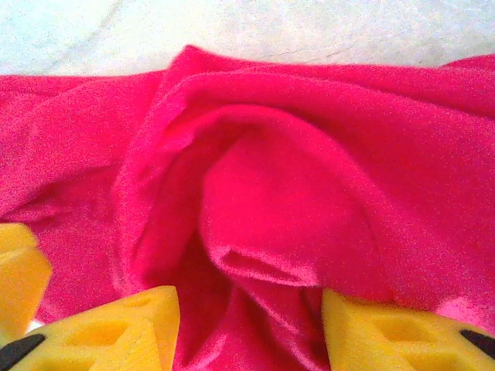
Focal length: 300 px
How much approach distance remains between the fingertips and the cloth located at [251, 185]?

The fingertips would come level with the cloth located at [251, 185] after a forward move of 1.6 centimetres.

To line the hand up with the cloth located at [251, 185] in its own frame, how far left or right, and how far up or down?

The alignment correction needed for the cloth located at [251, 185] in the gripper's frame is 0.1 centimetres to the right and 3.2 centimetres up.

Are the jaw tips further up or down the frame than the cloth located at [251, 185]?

In the frame, the jaw tips appear further down.

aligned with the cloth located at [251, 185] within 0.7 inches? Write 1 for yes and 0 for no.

0

